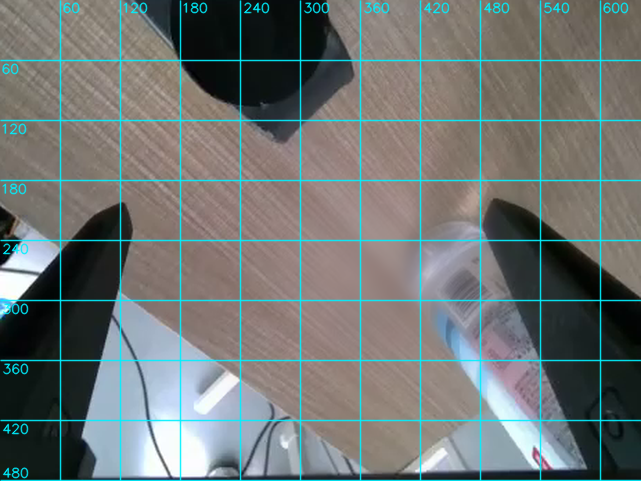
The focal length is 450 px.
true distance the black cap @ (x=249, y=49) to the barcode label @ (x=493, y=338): 15.6 cm
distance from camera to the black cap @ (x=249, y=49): 8.2 cm
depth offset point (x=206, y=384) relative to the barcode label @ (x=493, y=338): 105.5 cm
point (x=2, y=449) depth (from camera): 5.5 cm
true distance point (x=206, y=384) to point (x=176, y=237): 111.3 cm
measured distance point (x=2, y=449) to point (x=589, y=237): 31.2 cm
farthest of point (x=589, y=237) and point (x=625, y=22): point (x=589, y=237)
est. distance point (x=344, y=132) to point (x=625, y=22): 14.6 cm
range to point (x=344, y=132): 23.3 cm
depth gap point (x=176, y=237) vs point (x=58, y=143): 3.2 cm
